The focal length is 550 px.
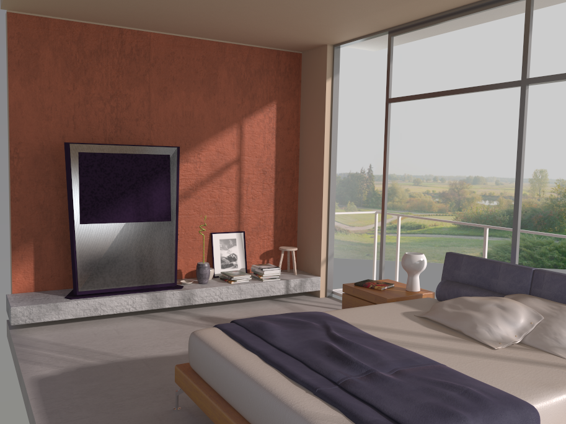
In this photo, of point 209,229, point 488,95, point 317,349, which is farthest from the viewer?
point 488,95

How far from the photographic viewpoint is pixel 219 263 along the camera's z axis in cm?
679

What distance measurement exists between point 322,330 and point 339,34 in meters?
3.83

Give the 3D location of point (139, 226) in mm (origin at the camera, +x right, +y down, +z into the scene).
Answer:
(-1541, 153, 5869)

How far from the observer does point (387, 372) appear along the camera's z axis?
2885 mm

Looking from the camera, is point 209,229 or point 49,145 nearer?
point 49,145

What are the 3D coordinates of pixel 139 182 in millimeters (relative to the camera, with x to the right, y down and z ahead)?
(-1538, -312, 5855)

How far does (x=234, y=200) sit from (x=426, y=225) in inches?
696

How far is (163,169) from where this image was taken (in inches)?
236

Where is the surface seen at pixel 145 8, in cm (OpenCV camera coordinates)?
(-134, -198, 532)

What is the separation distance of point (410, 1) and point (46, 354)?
445 centimetres

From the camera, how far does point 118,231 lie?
5.76 meters

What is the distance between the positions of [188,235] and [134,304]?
1184 mm

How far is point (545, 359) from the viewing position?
3.25m

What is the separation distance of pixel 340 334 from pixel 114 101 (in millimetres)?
3935

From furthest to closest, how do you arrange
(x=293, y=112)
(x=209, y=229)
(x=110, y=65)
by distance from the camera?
(x=293, y=112)
(x=209, y=229)
(x=110, y=65)

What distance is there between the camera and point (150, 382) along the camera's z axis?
418 cm

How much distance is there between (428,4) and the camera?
5015mm

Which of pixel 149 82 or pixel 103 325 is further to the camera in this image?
pixel 149 82

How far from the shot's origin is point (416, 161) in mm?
23109

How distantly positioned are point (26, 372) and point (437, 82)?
21307 millimetres

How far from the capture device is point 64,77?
227 inches
